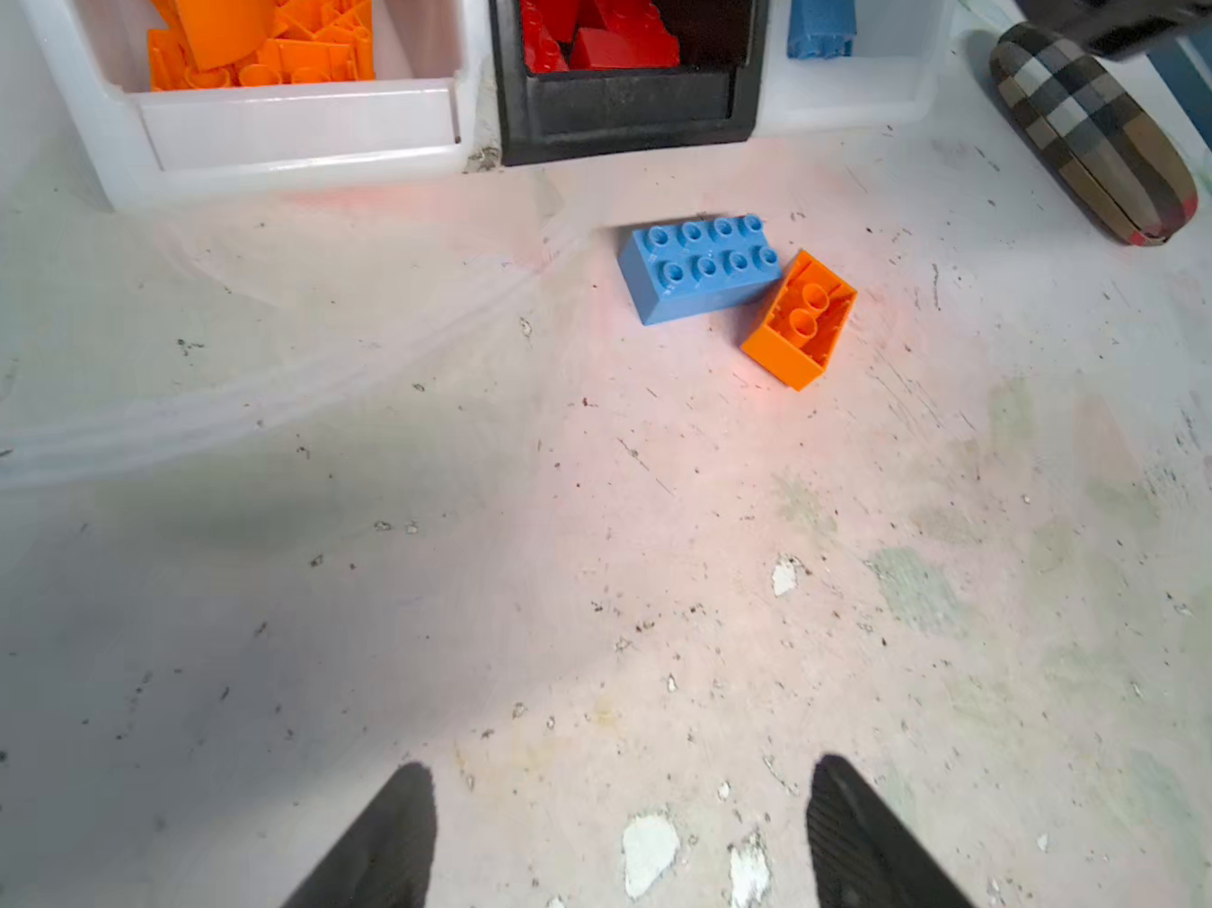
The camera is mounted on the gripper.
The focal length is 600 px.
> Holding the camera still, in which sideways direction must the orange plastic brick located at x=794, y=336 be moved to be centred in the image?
left
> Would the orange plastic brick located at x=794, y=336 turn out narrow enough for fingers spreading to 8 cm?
yes
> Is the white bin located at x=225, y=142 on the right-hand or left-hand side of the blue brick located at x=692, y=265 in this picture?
left
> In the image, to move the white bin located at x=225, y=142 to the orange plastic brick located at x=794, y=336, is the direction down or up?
down
